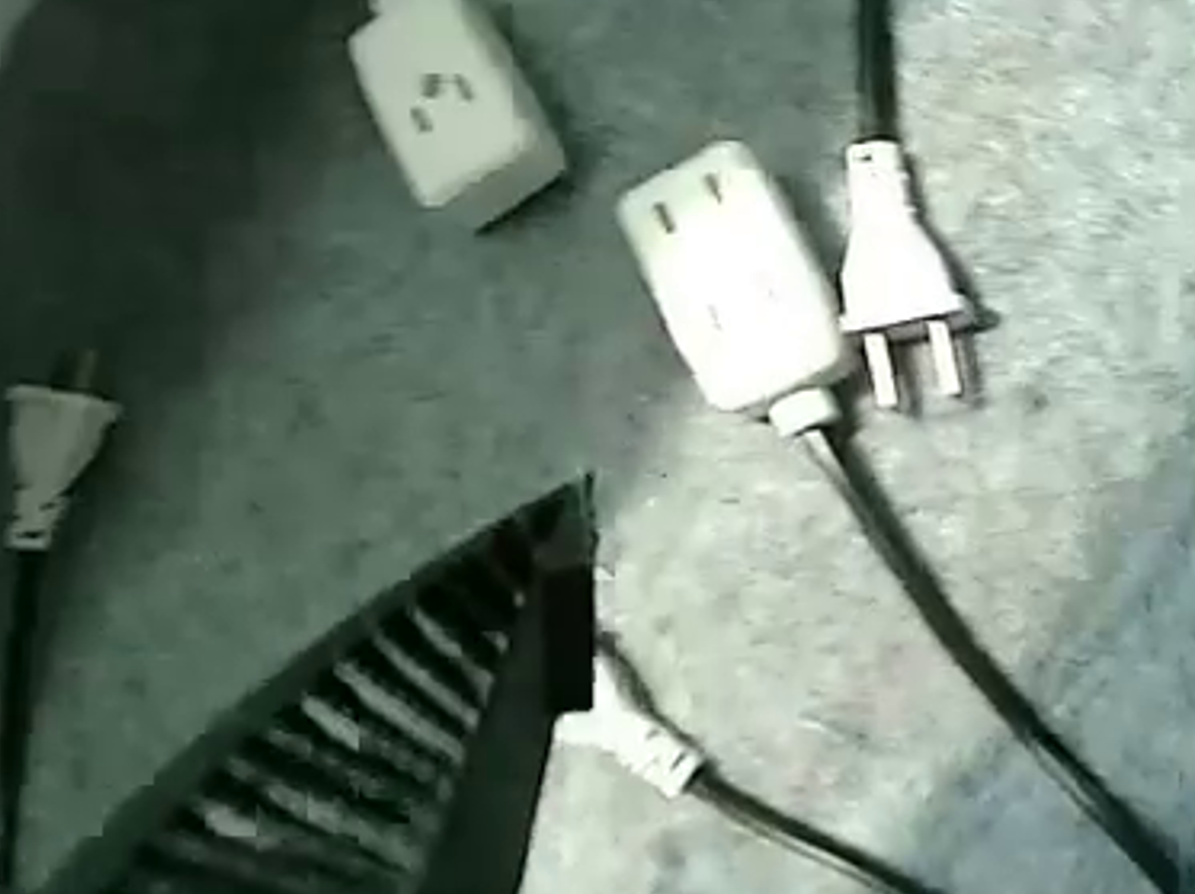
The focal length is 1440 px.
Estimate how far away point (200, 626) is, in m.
0.33
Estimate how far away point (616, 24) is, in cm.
31.2
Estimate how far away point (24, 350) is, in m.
0.35
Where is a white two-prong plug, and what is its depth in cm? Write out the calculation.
Position in the image: (898, 289)
Endpoints: (844, 297), (944, 254)
Size in pixels = √((944 − 844)² + (297 − 254)²) = 109 px
Physical size ≈ 2.0 cm
Depth = focal length × physical size / size in pixels = 1440 × 2.0 / 109 = 26.4 cm
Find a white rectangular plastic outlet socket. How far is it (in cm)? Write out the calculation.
Position in the image: (735, 273)
Endpoints: (679, 165), (792, 392)
Size in pixels = √((792 − 679)² + (392 − 165)²) = 254 px
Physical size ≈ 4.9 cm
Depth = focal length × physical size / size in pixels = 1440 × 4.9 / 254 = 27.8 cm
